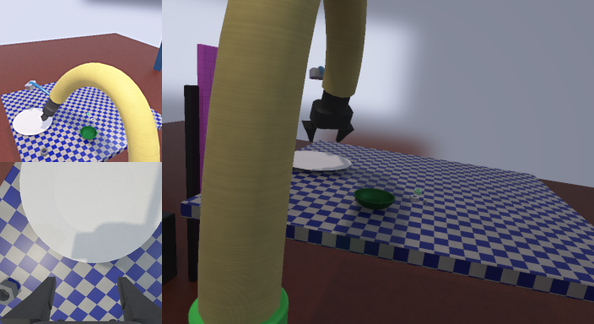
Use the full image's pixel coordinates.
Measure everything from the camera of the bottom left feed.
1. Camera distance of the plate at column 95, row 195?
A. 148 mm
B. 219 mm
B.
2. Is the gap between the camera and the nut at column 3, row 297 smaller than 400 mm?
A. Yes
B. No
A.
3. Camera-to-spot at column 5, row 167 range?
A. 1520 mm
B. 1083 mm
B.
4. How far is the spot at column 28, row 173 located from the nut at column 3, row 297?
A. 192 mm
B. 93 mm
A.
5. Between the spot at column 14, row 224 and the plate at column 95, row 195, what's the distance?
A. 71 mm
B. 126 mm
B.
